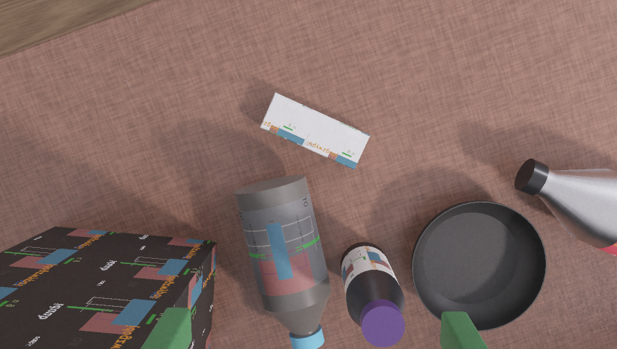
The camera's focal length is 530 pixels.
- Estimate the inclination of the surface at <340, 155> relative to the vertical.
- 90 deg
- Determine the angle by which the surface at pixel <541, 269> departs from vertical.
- 8 deg
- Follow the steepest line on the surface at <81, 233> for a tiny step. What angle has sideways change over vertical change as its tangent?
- 0 deg
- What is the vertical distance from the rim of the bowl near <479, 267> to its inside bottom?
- 2.7cm
